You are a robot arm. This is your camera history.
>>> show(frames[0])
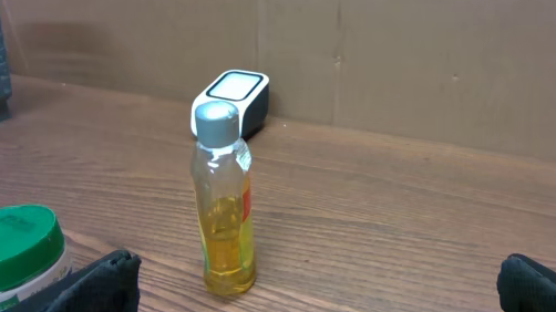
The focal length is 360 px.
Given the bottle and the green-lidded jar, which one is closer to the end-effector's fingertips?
The bottle
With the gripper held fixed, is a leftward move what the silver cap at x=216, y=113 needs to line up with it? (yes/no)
No
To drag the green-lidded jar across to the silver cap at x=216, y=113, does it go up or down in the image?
Up
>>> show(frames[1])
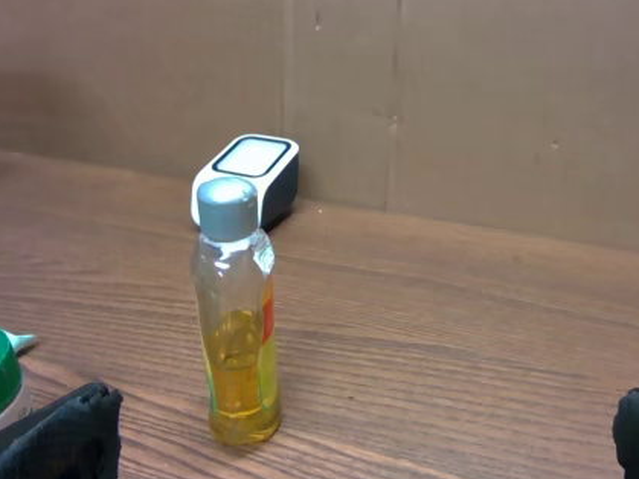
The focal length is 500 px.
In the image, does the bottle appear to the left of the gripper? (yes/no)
Yes
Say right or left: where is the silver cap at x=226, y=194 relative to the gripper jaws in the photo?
Left
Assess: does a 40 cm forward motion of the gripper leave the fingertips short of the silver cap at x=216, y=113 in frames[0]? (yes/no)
No
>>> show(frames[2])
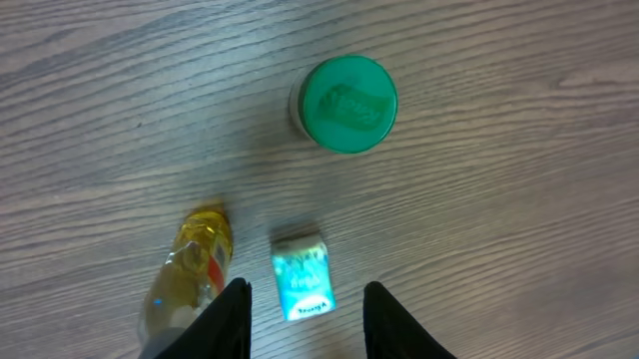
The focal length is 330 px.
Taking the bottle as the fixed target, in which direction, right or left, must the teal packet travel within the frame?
Left
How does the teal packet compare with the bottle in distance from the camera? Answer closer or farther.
Farther
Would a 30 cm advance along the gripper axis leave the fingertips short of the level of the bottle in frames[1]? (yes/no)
No
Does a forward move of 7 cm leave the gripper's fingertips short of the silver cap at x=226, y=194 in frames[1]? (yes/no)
Yes
